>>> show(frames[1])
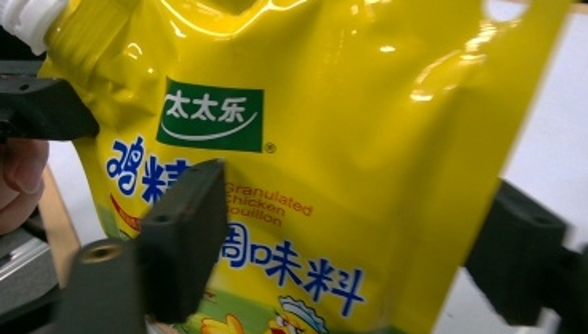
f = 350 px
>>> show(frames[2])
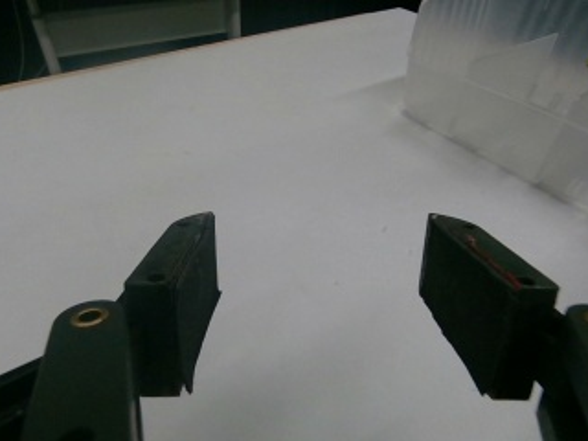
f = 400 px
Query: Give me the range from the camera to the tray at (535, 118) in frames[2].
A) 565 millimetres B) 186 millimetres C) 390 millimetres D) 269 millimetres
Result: D) 269 millimetres
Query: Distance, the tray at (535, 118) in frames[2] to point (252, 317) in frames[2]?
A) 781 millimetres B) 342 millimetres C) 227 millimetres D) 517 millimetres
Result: C) 227 millimetres
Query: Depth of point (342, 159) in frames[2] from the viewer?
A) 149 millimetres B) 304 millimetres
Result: B) 304 millimetres
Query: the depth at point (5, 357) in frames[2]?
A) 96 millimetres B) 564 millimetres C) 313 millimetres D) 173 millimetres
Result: D) 173 millimetres
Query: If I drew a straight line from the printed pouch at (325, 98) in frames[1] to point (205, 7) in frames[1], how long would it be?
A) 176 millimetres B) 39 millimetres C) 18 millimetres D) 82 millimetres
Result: B) 39 millimetres
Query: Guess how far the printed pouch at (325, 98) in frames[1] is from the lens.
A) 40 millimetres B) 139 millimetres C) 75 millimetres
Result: C) 75 millimetres
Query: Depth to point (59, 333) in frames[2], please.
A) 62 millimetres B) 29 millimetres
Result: A) 62 millimetres
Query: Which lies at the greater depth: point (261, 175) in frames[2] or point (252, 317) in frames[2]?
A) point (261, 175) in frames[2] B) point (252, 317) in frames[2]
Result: A) point (261, 175) in frames[2]
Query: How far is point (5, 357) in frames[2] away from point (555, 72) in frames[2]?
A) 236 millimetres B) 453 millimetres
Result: B) 453 millimetres
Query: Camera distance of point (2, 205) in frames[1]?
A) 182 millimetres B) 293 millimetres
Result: A) 182 millimetres
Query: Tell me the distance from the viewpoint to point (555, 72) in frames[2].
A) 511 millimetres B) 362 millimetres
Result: B) 362 millimetres
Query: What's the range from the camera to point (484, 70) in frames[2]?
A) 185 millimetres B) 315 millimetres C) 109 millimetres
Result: B) 315 millimetres
